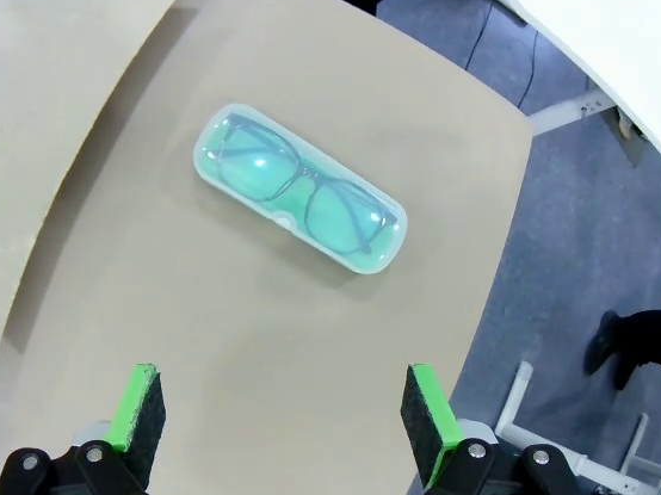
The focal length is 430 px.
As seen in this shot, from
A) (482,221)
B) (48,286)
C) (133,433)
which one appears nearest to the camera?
(133,433)

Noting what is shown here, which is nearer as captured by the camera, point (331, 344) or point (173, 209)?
point (173, 209)

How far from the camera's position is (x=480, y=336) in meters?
1.393

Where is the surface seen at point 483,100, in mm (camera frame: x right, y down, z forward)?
(146, -140, 379)

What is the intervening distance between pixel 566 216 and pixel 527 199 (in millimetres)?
217

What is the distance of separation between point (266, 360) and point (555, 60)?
74.51 inches

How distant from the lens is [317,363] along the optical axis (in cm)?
31.7

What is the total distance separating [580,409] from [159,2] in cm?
194.3

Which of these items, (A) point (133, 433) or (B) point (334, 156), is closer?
(A) point (133, 433)

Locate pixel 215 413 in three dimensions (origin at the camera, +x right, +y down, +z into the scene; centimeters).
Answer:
(-8.4, 12.1, 29.3)

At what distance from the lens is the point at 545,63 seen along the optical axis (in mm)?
1577

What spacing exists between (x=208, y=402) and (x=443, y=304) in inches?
8.01

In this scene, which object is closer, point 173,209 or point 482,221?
point 173,209

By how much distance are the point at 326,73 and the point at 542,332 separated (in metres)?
1.466

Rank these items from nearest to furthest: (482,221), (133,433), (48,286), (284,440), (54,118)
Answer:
(133,433)
(54,118)
(48,286)
(284,440)
(482,221)

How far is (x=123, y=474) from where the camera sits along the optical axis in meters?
0.078

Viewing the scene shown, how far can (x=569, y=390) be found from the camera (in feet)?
4.964

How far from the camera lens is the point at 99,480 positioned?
74 millimetres

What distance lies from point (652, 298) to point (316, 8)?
7.112 ft

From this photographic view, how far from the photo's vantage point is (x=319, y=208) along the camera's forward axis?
30.0 cm

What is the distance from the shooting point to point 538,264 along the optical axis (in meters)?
1.484

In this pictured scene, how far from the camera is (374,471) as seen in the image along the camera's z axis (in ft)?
1.070

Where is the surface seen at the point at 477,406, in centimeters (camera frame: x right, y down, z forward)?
(51.8, 54.7, 137.6)
